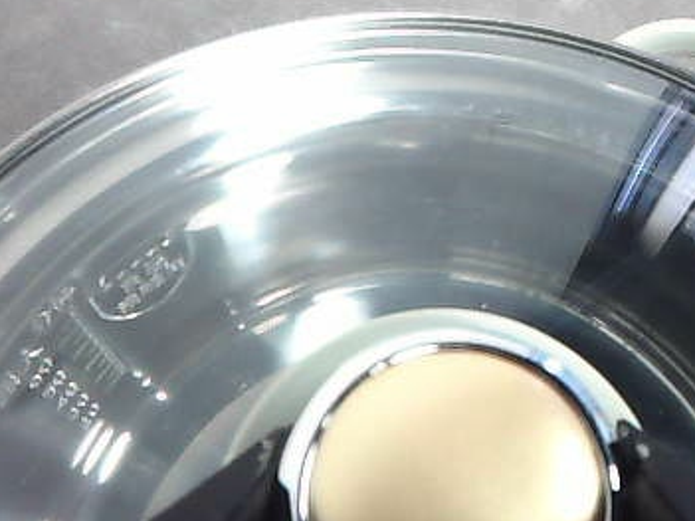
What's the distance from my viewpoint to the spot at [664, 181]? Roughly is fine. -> 209 mm
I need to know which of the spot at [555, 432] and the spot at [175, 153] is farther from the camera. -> The spot at [175, 153]
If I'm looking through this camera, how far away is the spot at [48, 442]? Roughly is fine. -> 202 mm
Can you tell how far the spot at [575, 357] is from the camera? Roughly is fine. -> 139 mm
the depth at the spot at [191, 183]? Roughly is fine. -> 208 mm
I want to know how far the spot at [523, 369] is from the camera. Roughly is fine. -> 114 mm
